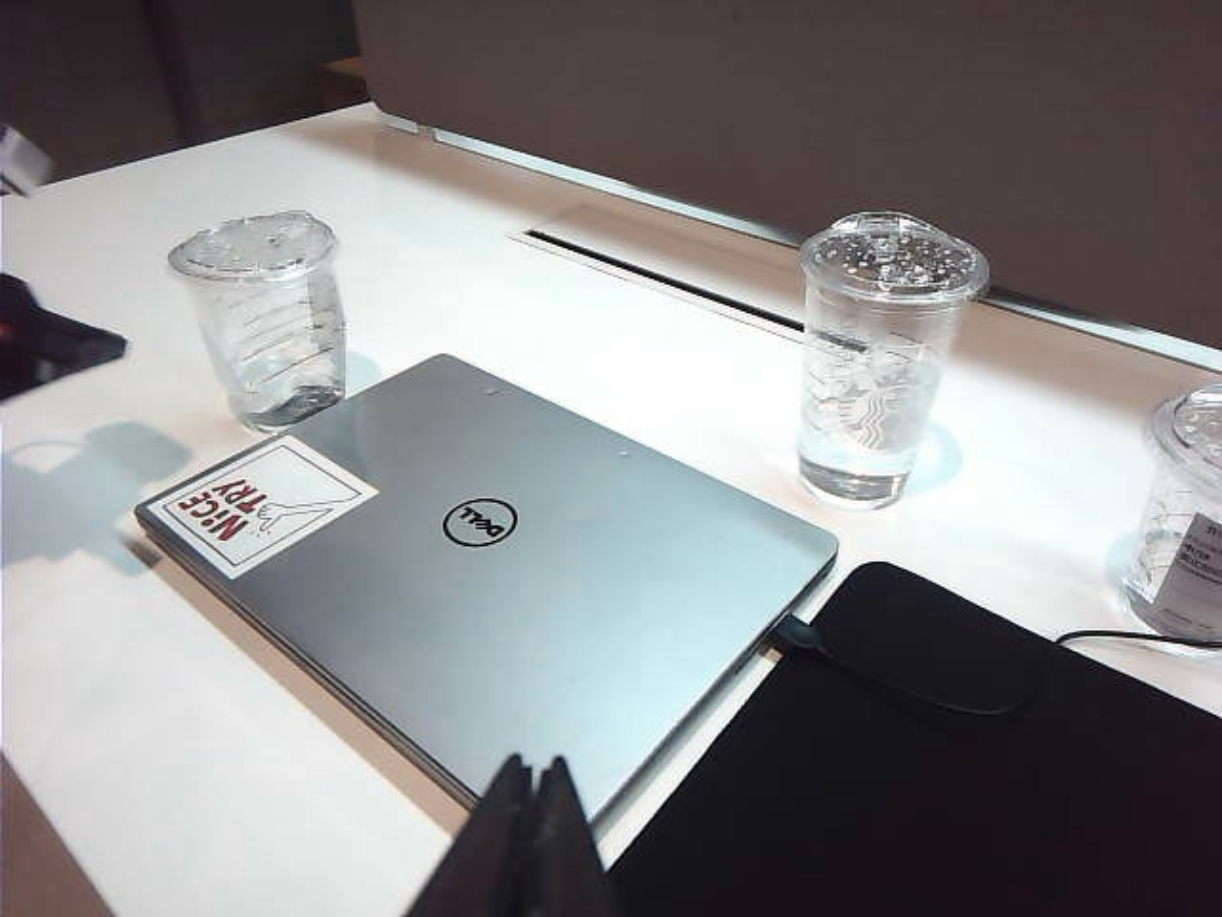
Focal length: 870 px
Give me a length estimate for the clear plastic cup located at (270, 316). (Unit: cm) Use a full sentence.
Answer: Lengthwise, the clear plastic cup located at (270, 316) comes in at around 12.8 cm.
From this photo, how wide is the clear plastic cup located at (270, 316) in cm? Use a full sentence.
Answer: The clear plastic cup located at (270, 316) is approximately 8.4 cm in width.
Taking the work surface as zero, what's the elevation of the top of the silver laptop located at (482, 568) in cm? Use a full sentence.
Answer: The top of the silver laptop located at (482, 568) is 2.0 cm above the work surface.
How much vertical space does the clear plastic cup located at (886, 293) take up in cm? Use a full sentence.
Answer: The clear plastic cup located at (886, 293) stands 14.9 cm high.
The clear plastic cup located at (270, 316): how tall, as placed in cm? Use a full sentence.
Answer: The clear plastic cup located at (270, 316) stands 12.2 cm high.
